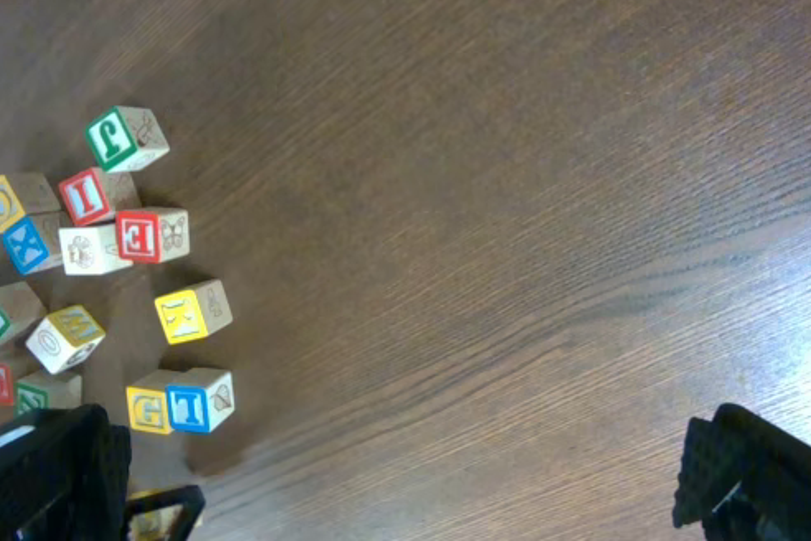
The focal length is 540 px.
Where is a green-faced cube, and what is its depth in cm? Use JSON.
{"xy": [124, 134], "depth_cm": 31.5}
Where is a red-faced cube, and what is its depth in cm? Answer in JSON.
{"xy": [98, 193], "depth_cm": 32.8}
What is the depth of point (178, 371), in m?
0.368
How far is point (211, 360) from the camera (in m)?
0.363
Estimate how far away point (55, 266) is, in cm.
38.6
